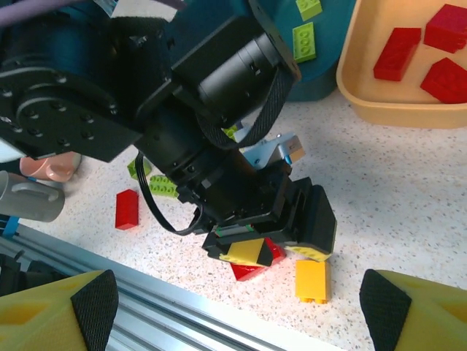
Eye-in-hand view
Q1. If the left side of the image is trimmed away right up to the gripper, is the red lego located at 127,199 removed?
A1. yes

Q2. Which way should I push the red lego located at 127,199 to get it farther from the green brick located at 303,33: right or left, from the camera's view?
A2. left

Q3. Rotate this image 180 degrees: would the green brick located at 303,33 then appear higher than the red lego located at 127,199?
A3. no

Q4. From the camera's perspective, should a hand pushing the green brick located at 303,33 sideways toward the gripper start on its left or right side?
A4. right

